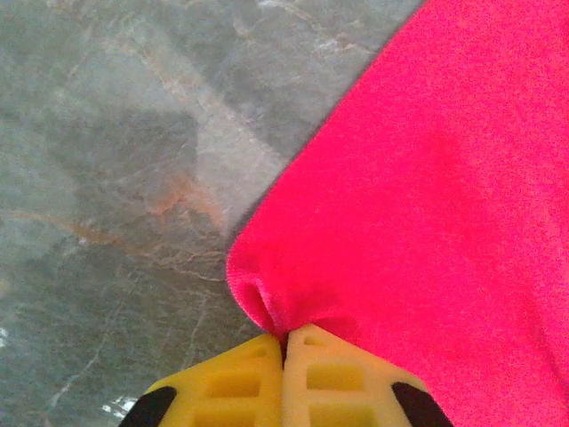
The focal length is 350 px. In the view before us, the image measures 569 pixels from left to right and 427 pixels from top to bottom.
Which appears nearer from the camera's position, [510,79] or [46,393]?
[46,393]

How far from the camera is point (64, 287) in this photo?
0.262 ft

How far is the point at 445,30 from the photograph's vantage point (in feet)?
0.353

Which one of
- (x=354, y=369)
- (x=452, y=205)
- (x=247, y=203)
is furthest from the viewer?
(x=452, y=205)

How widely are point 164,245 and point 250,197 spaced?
2.5 cm

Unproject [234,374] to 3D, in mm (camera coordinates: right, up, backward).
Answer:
(-9, -33, -71)

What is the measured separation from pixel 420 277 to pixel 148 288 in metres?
0.083

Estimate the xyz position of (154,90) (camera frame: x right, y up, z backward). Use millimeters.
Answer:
(-29, 29, -81)

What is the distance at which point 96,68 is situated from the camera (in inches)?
2.97

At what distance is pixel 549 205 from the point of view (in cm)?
12.8

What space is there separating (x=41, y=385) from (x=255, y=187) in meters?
0.070

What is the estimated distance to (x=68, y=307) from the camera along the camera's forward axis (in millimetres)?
81

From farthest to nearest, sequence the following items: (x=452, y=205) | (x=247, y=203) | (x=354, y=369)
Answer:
(x=452, y=205) > (x=247, y=203) > (x=354, y=369)

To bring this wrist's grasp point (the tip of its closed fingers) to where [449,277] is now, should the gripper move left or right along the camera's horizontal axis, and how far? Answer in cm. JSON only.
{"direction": "right", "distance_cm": 5.6}

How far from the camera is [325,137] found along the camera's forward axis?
9.9 cm

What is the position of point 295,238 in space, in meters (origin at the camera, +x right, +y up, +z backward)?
(0.004, -0.007, -0.099)

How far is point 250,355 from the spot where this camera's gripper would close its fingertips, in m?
0.020

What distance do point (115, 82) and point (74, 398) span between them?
7.6 centimetres

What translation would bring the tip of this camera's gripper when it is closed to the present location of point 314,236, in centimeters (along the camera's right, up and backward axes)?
(0.9, 2.8, -0.7)

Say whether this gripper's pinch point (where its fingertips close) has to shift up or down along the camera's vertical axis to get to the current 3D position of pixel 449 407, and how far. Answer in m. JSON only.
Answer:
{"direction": "down", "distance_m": 0.033}

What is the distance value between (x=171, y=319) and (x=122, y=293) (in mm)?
14

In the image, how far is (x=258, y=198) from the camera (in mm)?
94

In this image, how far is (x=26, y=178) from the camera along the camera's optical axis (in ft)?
0.243

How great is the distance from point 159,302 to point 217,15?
0.235ft

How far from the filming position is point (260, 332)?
0.101 meters

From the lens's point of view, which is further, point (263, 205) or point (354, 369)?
point (263, 205)

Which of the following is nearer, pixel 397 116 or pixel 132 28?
pixel 132 28
